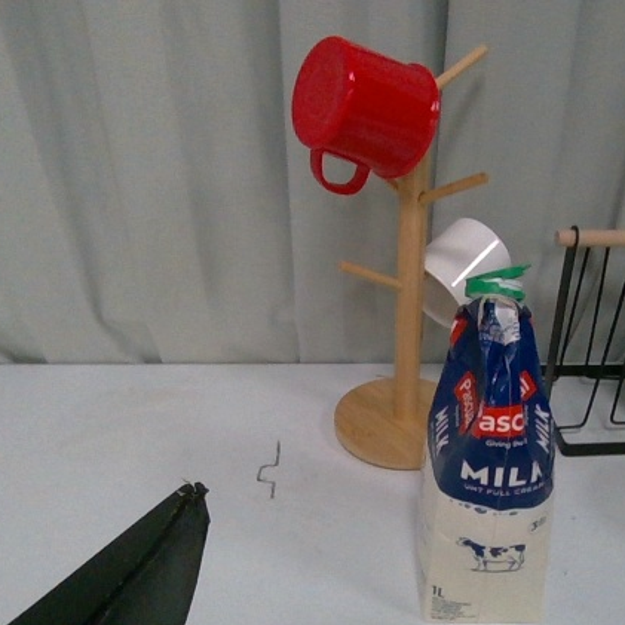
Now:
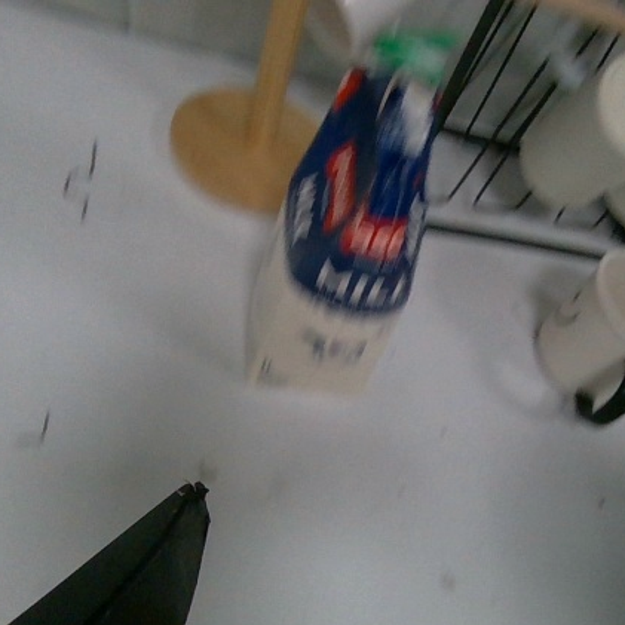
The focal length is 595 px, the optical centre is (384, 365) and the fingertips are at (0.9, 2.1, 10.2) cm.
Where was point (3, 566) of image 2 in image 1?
out of view
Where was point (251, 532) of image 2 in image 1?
out of view
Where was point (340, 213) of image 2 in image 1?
[470, 418]
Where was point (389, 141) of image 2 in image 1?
[490, 343]
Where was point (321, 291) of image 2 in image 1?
[467, 488]
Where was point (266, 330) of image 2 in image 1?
[430, 550]
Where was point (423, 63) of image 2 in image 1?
[505, 287]
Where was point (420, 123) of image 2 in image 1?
[512, 325]
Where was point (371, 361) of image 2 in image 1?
[539, 571]
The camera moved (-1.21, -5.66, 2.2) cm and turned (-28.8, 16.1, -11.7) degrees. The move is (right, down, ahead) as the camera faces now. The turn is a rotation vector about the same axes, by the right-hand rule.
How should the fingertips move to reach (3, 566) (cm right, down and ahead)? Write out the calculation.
Same point in image 1: out of view, so can't triangulate
Estimated depth ≈ 27.8 cm
Right of the camera ≈ -18.0 cm
Down from the camera ≈ 9.5 cm
Offset = (right, down, depth) - fingertips = (-18.0, 9.5, 27.8) - (0.9, 2.1, 10.2) = (-18.9, 7.4, 17.6) cm
Between the fingers? no
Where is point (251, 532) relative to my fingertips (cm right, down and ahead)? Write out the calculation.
Same point in image 1: out of view, so can't triangulate
Estimated depth ≈ 32.7 cm
Right of the camera = (x - centre x) * depth / focal length = (251 - 384) * 32.7 / 595 = -7.3 cm
Down from the camera = (y - centre y) * depth / focal length = (532 - 365) * 32.7 / 595 = 9.2 cm
Offset = (right, down, depth) - fingertips = (-7.3, 9.2, 32.7) - (0.9, 2.1, 10.2) = (-8.2, 7.1, 22.5) cm
Between the fingers? no
